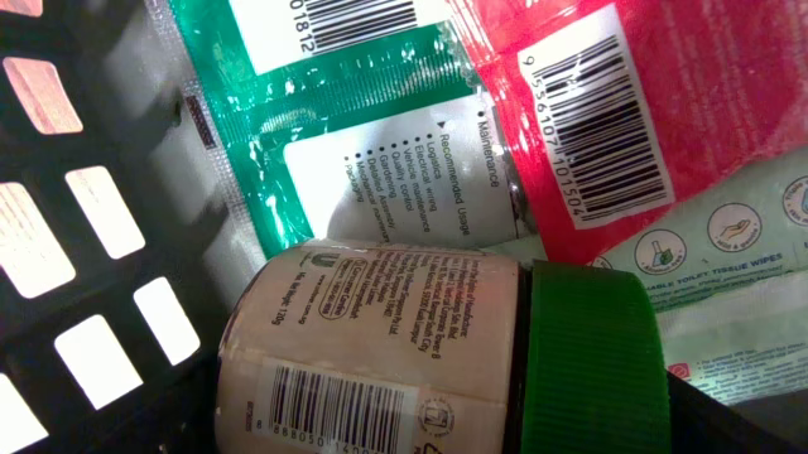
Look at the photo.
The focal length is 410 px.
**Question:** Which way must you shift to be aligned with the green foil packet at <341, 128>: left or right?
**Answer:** Easy: left.

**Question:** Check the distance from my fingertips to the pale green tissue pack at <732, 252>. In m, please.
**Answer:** About 0.093 meters straight-line.

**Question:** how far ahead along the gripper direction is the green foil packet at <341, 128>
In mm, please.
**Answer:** I'd say 43 millimeters.

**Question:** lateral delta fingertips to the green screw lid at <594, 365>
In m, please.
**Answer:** 0.032 meters to the right to line up with the green screw lid at <594, 365>.

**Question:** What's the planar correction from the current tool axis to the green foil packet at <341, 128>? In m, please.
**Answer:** To line the gripper up with the green foil packet at <341, 128> in its own frame, it should move 0.018 meters to the left and 0.047 meters up.

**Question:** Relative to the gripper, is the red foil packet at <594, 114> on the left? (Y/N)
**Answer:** N

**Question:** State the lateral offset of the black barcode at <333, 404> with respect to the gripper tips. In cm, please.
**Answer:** It's 1.2 centimeters to the left.

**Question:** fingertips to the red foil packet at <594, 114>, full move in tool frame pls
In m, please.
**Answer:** In the end effector's own frame, reaching the red foil packet at <594, 114> takes a move of 0.043 meters to the right, 0.055 meters up and 0.024 meters forward.

